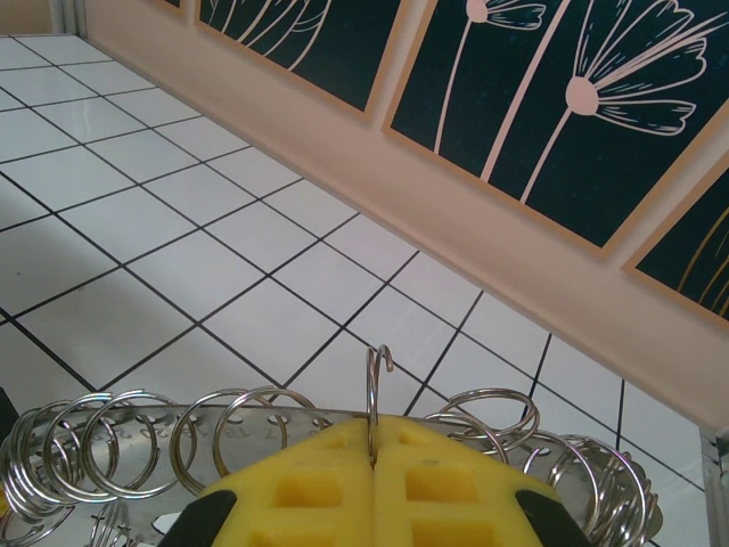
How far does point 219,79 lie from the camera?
2.313ft

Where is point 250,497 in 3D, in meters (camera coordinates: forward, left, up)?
(0.063, 0.016, -0.031)

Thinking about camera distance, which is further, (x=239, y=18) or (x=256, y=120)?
(x=256, y=120)

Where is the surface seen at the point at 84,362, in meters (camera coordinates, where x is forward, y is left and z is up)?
(0.349, 0.219, -0.066)

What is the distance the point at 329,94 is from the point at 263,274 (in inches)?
11.58

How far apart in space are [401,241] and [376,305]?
0.469ft

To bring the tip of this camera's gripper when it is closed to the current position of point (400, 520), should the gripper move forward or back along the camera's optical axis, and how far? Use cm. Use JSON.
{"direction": "back", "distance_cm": 3.6}

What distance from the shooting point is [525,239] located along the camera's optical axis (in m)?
0.578

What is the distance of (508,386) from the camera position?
0.478 m

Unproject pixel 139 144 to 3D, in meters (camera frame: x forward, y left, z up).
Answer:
(0.586, 0.295, 0.176)

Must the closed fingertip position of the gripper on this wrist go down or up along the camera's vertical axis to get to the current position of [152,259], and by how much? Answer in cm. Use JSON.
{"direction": "up", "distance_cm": 5.3}

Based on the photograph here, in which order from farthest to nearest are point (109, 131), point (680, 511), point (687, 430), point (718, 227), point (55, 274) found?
point (109, 131)
point (687, 430)
point (718, 227)
point (680, 511)
point (55, 274)

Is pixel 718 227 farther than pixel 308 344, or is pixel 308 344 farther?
pixel 718 227

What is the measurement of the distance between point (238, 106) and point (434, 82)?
32.9 centimetres

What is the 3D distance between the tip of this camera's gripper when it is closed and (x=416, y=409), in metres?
0.340

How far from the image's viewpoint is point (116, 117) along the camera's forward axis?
2.017ft

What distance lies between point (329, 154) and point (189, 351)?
0.386 meters

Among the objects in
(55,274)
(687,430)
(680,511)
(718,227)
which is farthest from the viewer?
(687,430)

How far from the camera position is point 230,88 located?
2.306 feet

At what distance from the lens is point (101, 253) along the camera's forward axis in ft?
1.422

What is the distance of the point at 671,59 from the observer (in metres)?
0.430

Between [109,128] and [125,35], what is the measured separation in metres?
0.283

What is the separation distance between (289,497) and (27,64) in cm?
82.0

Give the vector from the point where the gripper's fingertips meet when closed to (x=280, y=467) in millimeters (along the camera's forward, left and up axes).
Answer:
(-22, 15, 5)

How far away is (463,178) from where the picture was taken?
583 mm

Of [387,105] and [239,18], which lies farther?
[239,18]

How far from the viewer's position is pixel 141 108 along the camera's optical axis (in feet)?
2.143
